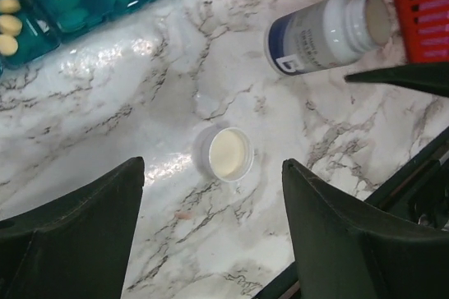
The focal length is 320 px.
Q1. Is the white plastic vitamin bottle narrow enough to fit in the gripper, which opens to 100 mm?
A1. yes

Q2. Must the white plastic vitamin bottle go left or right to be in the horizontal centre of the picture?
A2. left

